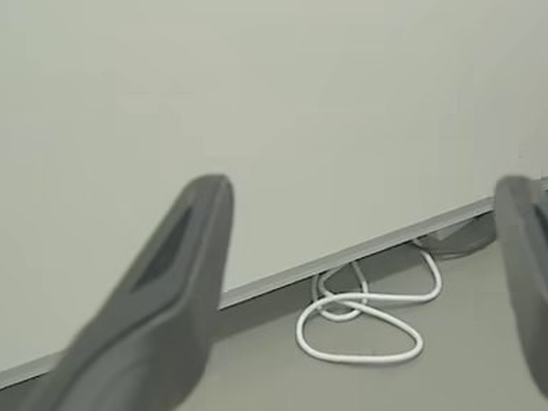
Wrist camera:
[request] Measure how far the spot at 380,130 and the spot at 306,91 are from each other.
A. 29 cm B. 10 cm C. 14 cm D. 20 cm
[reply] B.
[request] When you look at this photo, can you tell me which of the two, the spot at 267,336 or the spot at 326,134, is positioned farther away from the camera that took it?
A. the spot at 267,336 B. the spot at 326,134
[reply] A.
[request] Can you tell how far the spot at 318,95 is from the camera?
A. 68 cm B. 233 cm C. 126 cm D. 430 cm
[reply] A.
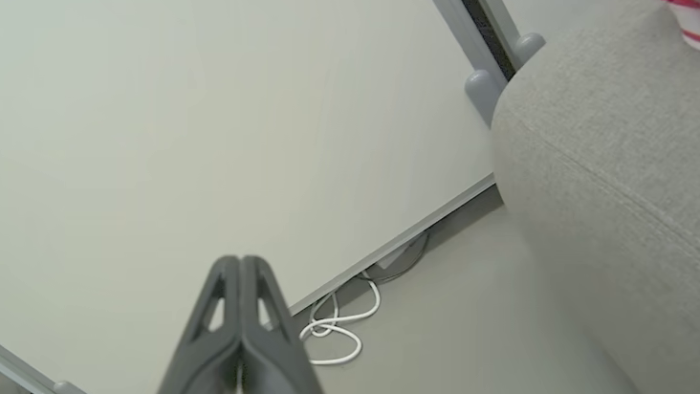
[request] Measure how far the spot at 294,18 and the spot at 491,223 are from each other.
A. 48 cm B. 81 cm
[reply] A.
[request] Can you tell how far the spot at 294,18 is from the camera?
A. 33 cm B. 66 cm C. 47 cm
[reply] B.
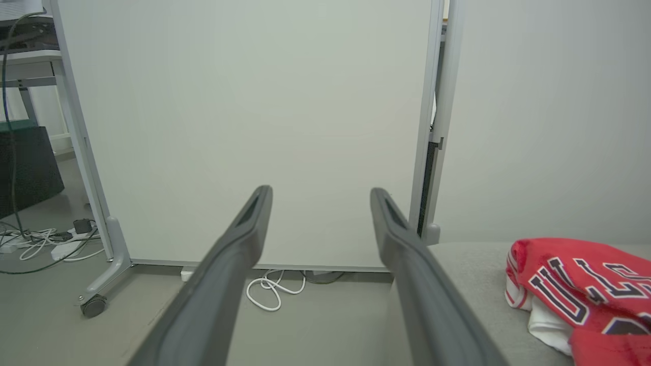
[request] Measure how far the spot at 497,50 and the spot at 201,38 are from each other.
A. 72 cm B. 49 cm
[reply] A.
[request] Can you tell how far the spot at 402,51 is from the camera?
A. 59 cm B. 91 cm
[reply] A.
